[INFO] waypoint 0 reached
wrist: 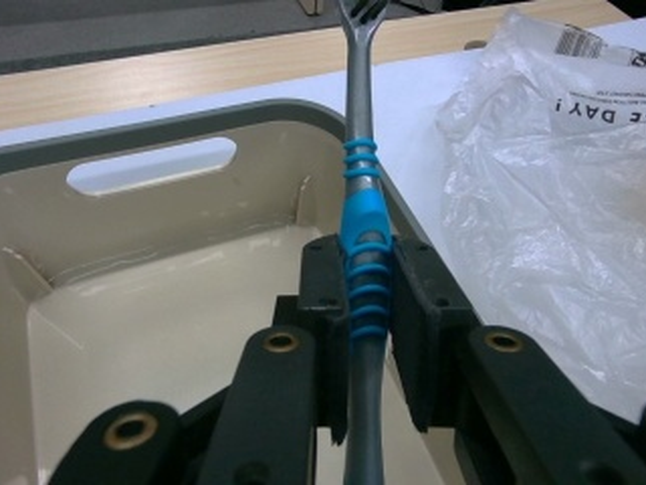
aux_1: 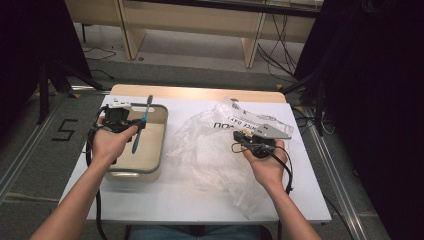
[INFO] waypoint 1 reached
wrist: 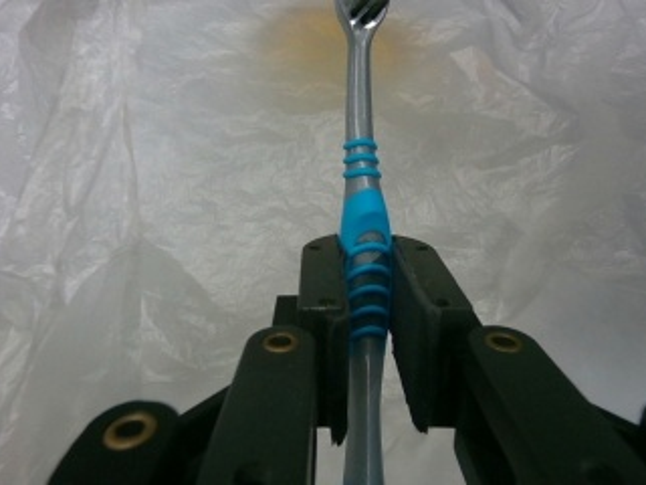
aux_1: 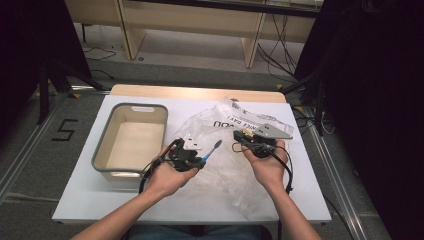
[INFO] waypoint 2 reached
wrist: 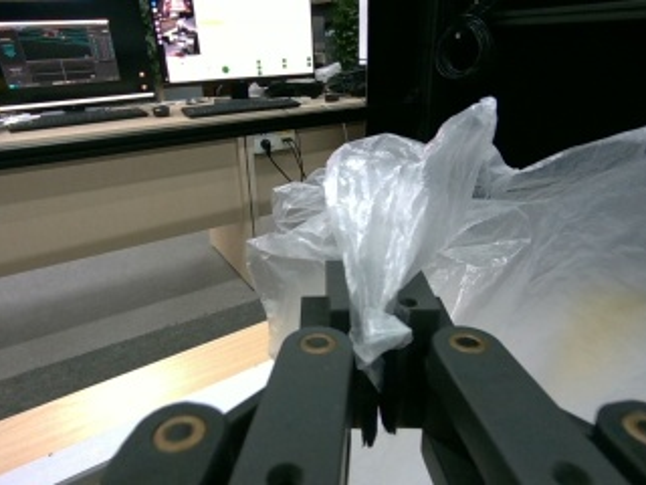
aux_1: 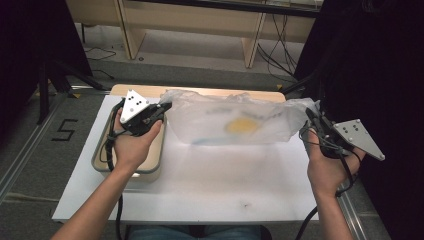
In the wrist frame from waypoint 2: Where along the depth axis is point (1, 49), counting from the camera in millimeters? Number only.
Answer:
1501
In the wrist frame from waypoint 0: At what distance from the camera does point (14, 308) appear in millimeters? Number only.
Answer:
230
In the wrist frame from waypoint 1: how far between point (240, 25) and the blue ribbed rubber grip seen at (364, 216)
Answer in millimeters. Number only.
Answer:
229
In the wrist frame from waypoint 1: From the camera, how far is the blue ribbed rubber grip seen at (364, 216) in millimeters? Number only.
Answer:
104
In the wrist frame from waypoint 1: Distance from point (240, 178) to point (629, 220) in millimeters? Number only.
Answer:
210
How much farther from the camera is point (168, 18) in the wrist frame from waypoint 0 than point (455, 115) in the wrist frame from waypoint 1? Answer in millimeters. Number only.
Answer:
1331
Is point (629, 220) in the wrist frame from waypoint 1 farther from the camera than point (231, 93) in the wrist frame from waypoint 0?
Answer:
no
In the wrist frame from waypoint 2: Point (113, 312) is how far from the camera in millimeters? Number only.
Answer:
1817
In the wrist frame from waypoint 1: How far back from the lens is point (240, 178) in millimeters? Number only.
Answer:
233
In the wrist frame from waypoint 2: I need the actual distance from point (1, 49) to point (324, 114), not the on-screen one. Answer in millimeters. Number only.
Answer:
1144
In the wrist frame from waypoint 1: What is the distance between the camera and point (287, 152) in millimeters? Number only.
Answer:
242
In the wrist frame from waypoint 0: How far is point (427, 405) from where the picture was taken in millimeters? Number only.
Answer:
77
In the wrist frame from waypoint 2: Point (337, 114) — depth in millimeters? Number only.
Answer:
1390
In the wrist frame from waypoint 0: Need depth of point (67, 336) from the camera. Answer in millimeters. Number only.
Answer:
234
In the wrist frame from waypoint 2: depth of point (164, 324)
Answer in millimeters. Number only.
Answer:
1741
